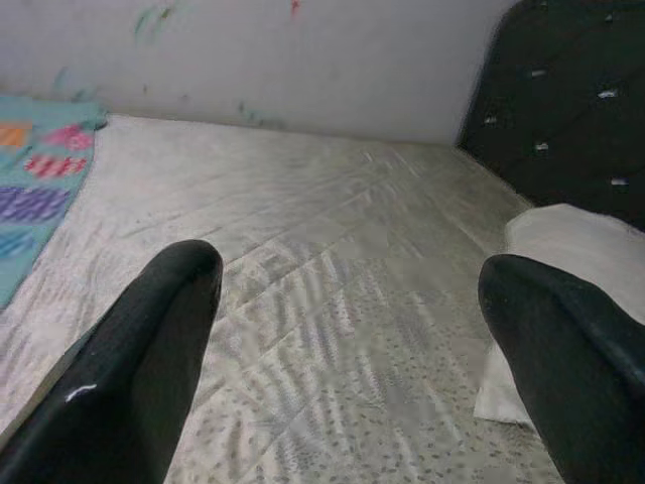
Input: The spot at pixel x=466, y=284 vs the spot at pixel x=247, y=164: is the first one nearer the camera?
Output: yes
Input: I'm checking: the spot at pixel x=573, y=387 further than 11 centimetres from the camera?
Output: no
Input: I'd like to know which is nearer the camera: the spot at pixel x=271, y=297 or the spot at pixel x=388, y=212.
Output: the spot at pixel x=271, y=297
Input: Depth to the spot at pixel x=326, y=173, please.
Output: 114.1 centimetres
